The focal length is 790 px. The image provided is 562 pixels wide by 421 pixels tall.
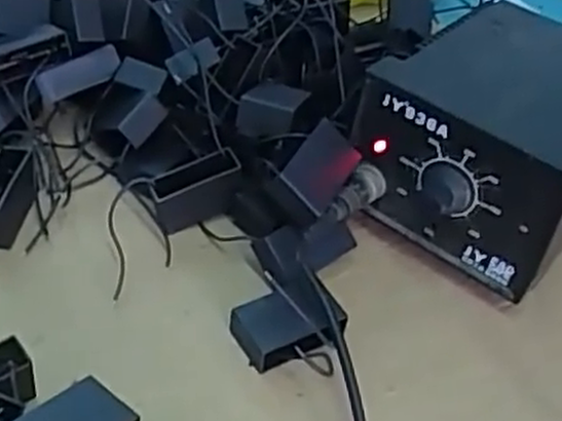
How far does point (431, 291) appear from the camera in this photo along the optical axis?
1.361 feet

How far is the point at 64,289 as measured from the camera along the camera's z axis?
0.386 m

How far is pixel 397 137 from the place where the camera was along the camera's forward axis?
39.5 cm

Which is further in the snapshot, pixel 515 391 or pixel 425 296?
pixel 425 296

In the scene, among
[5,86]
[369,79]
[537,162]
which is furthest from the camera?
[5,86]

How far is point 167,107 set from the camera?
443 millimetres

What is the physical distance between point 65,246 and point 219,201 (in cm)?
8.5

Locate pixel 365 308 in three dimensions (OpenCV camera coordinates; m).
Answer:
(0.042, 0.050, 0.401)

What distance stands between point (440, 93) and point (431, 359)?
0.418ft

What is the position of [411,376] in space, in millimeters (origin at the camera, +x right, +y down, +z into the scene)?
(61, 78, 375)

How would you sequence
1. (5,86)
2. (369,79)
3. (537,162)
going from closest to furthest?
(537,162) < (369,79) < (5,86)

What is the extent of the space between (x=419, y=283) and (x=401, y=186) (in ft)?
0.176

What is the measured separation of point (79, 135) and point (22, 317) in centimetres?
13.0

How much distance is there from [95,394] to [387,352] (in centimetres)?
14.9

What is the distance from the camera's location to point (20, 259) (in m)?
0.397

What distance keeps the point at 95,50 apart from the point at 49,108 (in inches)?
1.76

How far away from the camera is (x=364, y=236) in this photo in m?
0.432

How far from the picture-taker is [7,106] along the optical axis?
432 mm

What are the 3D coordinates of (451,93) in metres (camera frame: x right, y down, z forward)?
(0.081, -0.056, 0.381)

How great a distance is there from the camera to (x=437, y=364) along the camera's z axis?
0.382 metres

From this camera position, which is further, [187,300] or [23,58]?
[23,58]

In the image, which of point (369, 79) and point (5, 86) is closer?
point (369, 79)

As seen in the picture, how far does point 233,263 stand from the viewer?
409mm
